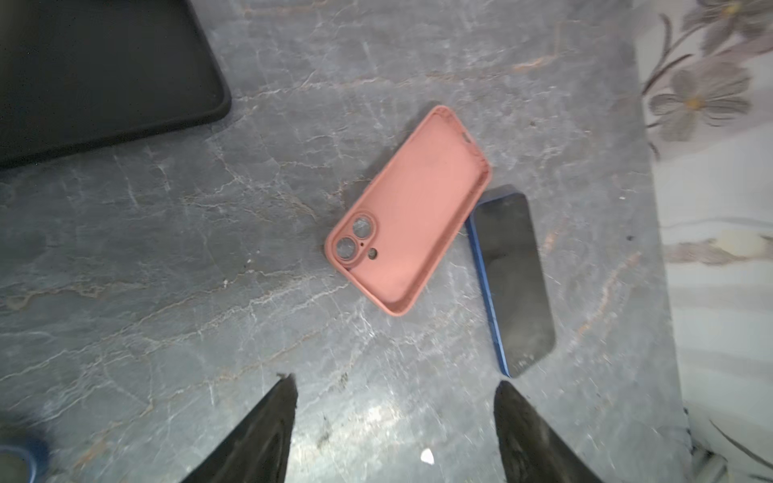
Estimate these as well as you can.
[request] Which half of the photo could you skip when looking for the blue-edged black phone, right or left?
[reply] left
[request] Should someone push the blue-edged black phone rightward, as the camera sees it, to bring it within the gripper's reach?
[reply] no
